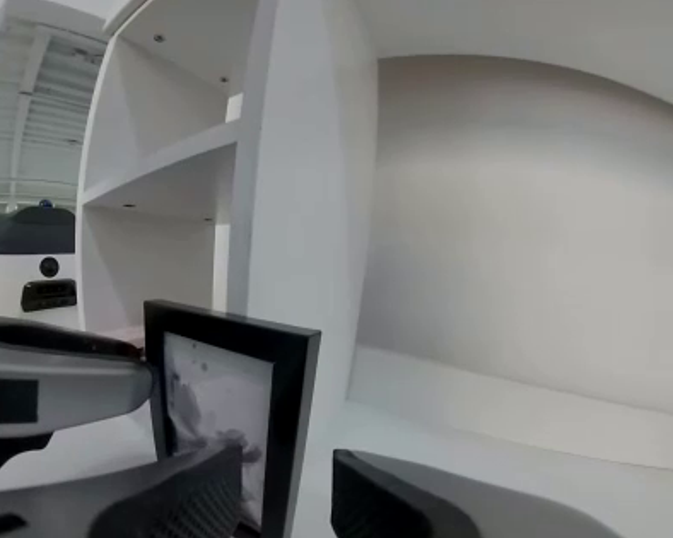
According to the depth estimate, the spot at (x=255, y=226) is 12.3cm from the camera.
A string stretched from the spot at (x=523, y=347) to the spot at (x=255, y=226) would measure 36.5cm.
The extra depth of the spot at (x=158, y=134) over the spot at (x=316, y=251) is 11.1cm.
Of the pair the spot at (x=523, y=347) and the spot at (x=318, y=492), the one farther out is the spot at (x=523, y=347).
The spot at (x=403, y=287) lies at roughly 37.6cm from the camera.
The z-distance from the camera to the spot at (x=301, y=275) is 17.2cm.
